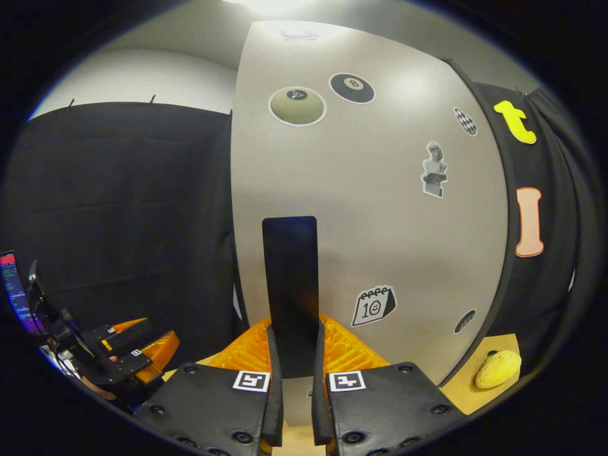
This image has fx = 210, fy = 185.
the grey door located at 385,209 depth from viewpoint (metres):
0.159
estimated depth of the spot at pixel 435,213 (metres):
0.164
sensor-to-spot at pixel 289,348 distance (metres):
0.117
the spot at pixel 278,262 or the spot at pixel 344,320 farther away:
spot at pixel 344,320
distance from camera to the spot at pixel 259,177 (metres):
0.146
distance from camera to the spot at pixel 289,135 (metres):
0.148
